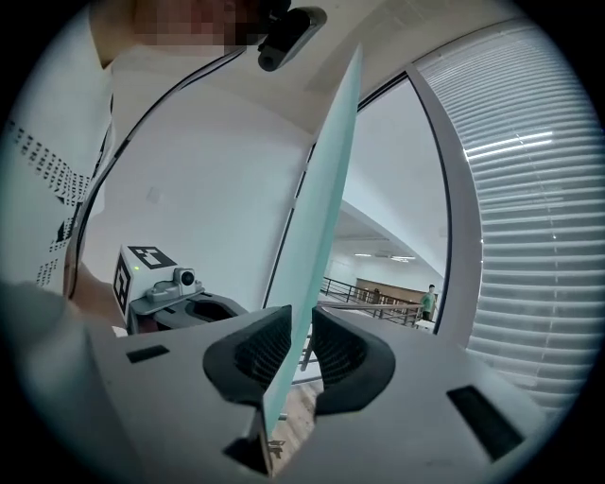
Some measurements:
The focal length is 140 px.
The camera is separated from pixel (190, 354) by 4.0 centimetres.
